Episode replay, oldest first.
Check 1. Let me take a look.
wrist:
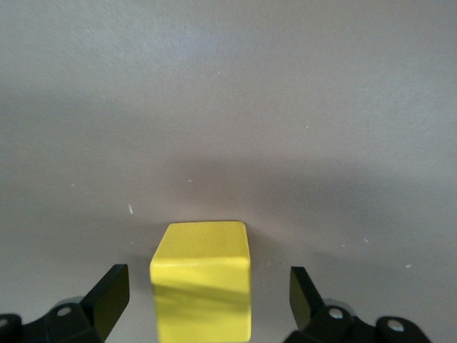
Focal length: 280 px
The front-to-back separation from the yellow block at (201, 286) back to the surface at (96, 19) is 2.0 centimeters.
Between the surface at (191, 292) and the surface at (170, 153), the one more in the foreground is the surface at (191, 292).
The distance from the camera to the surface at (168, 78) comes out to 15.7 centimeters.
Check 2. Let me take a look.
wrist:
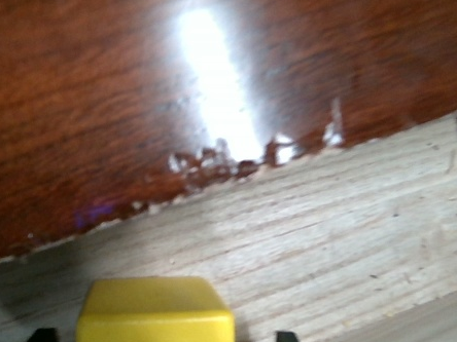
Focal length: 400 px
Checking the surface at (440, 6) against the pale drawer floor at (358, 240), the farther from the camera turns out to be the pale drawer floor at (358, 240).
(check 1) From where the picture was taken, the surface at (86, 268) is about 18.4 centimeters away.
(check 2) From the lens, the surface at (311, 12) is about 9.1 centimeters away.
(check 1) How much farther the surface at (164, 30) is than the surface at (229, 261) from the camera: 2.2 centimeters.
